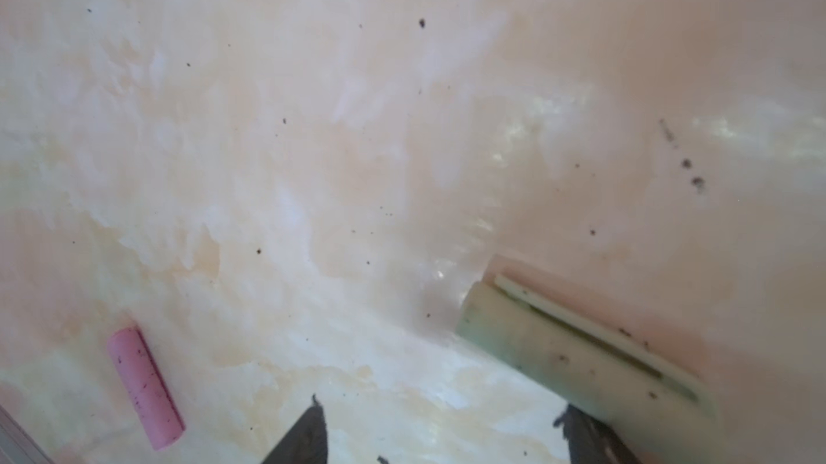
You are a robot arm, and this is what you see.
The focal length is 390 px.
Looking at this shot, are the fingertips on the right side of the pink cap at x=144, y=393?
yes
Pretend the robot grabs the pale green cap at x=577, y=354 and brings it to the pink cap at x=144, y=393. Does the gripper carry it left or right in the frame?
left
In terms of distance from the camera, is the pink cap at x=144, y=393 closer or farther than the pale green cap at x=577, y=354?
farther
